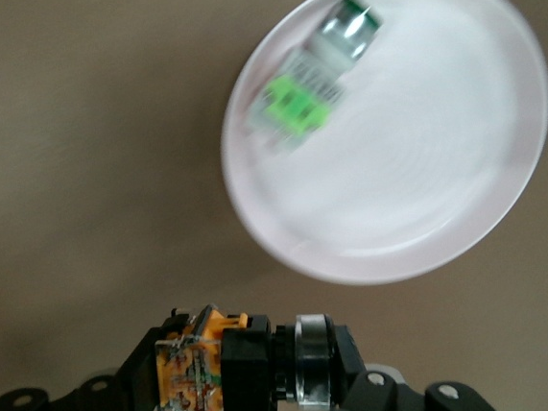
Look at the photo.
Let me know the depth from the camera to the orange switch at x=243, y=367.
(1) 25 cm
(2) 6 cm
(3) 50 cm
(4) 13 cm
(4) 13 cm
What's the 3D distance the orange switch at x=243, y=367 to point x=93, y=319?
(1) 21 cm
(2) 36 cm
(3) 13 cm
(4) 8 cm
(1) 21 cm
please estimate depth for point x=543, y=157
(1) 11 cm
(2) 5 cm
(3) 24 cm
(3) 24 cm
